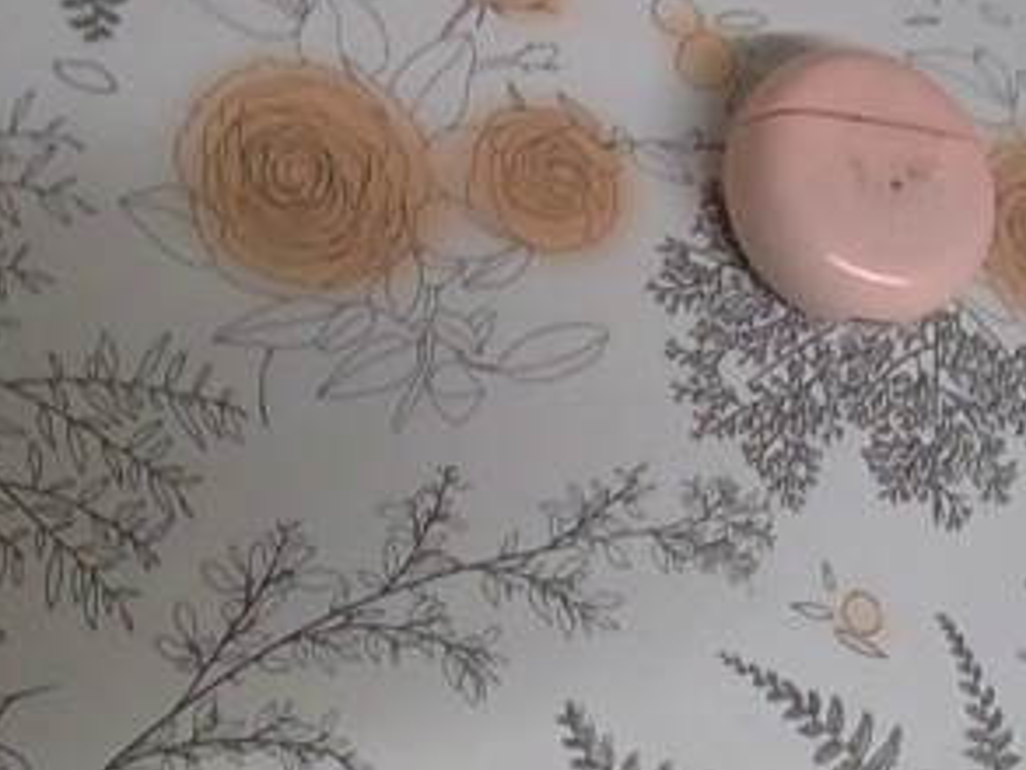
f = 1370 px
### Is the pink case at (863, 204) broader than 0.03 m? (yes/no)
yes

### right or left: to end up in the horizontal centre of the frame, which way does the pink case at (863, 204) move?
left

